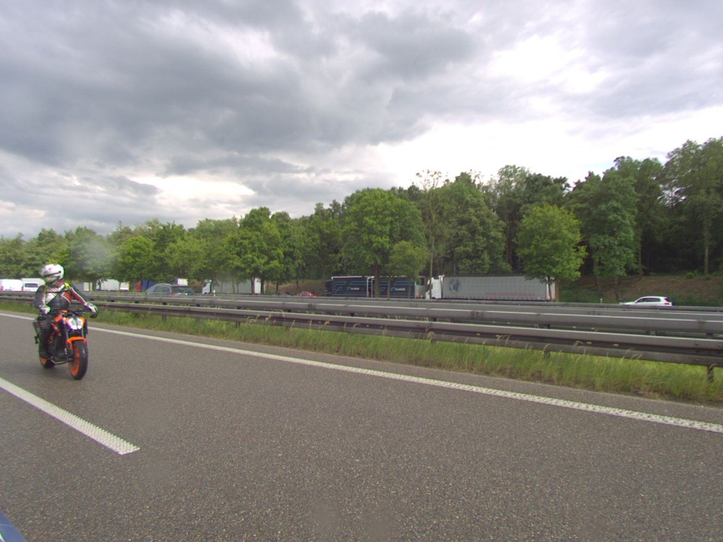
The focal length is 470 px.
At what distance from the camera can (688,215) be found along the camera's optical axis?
6939 centimetres

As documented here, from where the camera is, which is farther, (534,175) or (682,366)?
(534,175)

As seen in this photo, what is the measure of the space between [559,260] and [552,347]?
31.9 m

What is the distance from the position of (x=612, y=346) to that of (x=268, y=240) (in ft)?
190

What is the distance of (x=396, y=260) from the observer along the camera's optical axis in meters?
41.7

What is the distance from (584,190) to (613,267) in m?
10.4

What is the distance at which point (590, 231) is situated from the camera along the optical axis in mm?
60587

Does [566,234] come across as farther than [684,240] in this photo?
No

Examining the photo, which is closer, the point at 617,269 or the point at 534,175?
the point at 617,269

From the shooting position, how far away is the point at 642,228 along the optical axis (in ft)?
219

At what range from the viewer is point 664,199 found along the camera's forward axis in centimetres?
7976

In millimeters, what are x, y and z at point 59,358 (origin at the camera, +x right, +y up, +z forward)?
(-4875, -1369, 7493)

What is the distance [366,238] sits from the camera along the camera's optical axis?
46.1 m

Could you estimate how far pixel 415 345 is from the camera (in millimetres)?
8295

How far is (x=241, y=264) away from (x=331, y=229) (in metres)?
12.2

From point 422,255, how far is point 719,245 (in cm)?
5032

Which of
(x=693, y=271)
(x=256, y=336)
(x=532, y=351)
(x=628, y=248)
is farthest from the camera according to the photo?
(x=693, y=271)

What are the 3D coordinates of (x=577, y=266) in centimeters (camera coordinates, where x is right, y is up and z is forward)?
(1679, 32, 3688)

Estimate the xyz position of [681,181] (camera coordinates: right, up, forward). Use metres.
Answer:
(38.57, 10.50, 57.32)

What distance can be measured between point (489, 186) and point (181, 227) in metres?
52.2

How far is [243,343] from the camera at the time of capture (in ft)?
35.3

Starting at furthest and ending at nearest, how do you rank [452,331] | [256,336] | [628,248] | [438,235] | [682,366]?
[628,248]
[438,235]
[256,336]
[452,331]
[682,366]

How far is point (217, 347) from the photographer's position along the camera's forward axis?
11625mm
